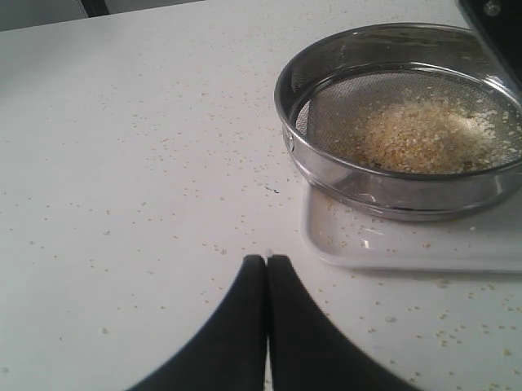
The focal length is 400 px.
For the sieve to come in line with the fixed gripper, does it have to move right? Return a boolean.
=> false
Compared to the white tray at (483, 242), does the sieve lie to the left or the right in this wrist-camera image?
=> left
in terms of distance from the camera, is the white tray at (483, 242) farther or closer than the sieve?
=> closer
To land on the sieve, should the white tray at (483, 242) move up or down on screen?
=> up
